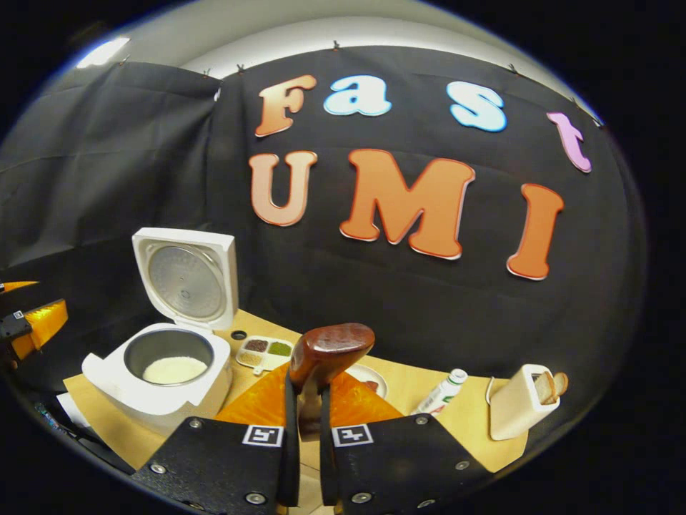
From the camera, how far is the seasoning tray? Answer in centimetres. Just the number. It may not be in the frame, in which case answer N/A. 61.1
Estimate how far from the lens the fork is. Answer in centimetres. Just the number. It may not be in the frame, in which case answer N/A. N/A
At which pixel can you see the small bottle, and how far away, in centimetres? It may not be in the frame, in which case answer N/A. 441,393, 35.2 centimetres
